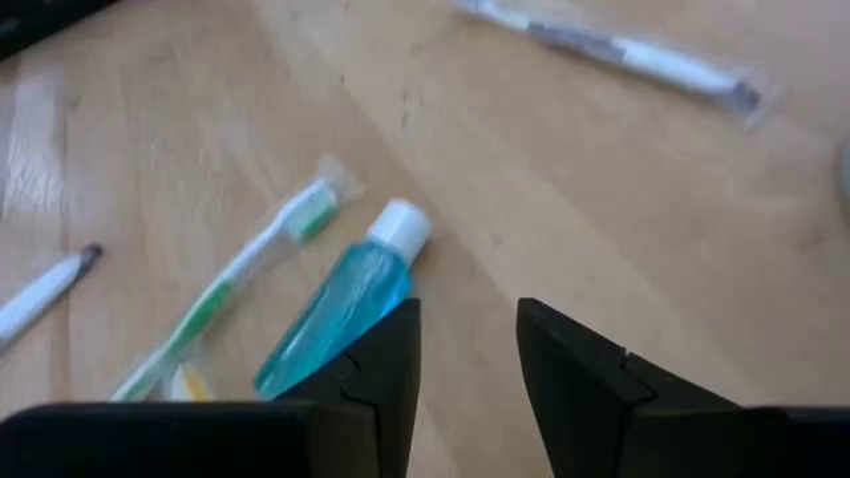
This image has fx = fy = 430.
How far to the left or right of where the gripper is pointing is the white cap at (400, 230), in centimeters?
My estimate is 2.2 cm left.
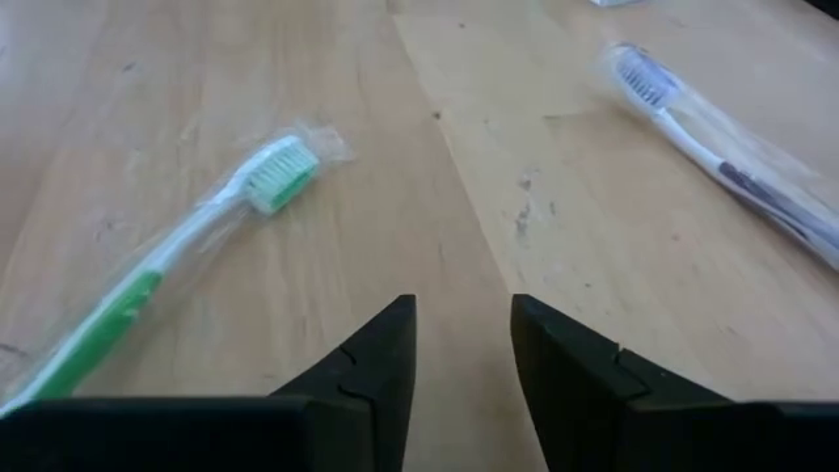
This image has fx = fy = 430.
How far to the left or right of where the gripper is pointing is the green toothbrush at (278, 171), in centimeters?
My estimate is 5.8 cm left.
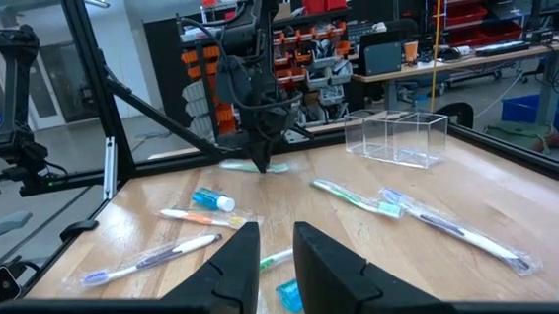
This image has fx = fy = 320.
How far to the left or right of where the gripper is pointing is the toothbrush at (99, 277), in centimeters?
My estimate is 19.3 cm left.
